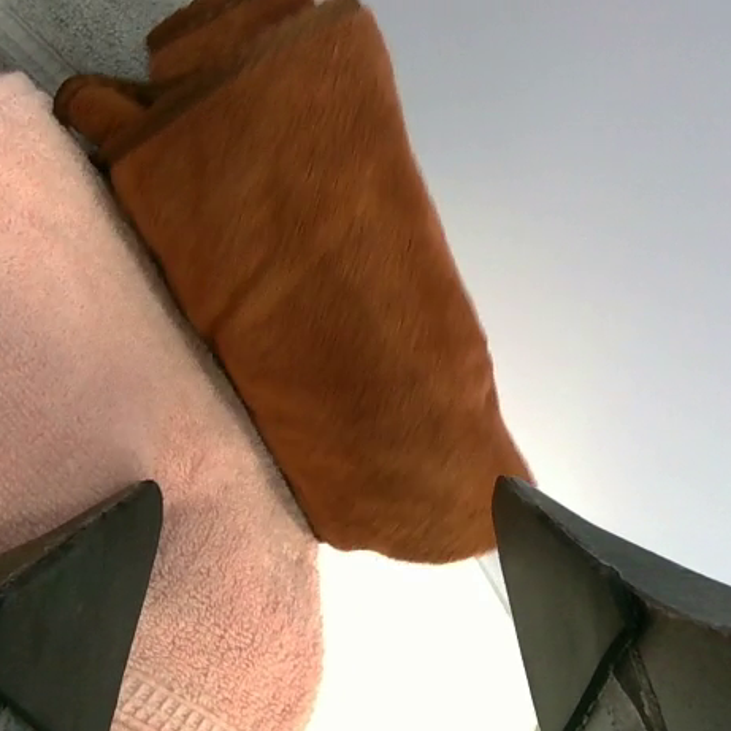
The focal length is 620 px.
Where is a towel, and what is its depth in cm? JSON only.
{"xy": [265, 176], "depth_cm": 13.7}
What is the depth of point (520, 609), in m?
0.126
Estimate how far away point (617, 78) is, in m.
0.246
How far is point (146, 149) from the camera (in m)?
0.138
